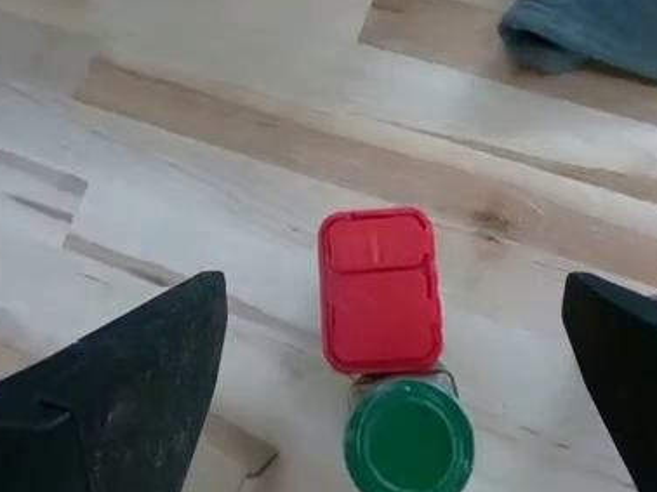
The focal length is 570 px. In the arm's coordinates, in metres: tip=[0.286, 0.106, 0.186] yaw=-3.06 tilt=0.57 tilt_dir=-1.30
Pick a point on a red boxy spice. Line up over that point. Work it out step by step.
Red boxy spice: at (378, 287)
Going straight down, the gripper lands at: (409, 305)
Gap right in the picture ~ -0.012 m
Gap up in the picture ~ 0.007 m
Picture right, in the arm's axes = (cos(yaw), sin(yaw)) = (cos(-3.06), sin(-3.06)) = (-0.997, -0.082)
Picture up, in the arm's axes = (-sin(yaw), cos(yaw)) = (0.082, -0.997)
Move = gap right * picture right + gap up * picture up = -0.012 * (-0.997, -0.082) + 0.007 * (0.082, -0.997) = (0.013, -0.006) m
Target = tip + move = (0.286, 0.106) + (0.013, -0.006) = (0.299, 0.100) m
Distance to move = sqrt(0.013**2 + (-0.006)**2) = 0.014 m
Lined up before the move (within 0.02 m)? 0.014 < 0.02, so yes
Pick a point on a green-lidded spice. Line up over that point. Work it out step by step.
Green-lidded spice: at (407, 440)
Going straight down, the gripper lands at: (409, 305)
Gap right in the picture ~ -0.001 m
Gap up in the picture ~ -0.045 m
Picture right, in the arm's axes = (cos(yaw), sin(yaw)) = (cos(-3.06), sin(-3.06)) = (-0.997, -0.082)
Picture up, in the arm's axes = (-sin(yaw), cos(yaw)) = (0.082, -0.997)
Move = gap right * picture right + gap up * picture up = -0.001 * (-0.997, -0.082) + (-0.045) * (0.082, -0.997) = (-0.003, 0.045) m
Target = tip + move = (0.286, 0.106) + (-0.003, 0.045) = (0.283, 0.151) m
Distance to move = sqrt((-0.003)**2 + 0.045**2) = 0.045 m
Lined up before the move (within 0.02 m)? 0.045 >= 0.02, so no
